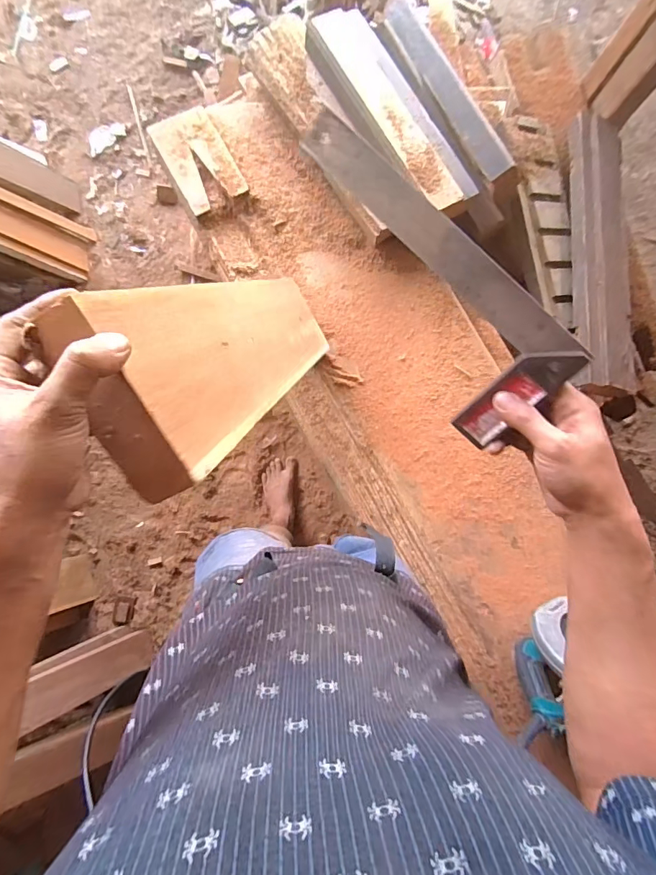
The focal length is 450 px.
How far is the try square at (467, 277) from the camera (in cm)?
39.0
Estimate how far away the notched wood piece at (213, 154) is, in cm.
86.8
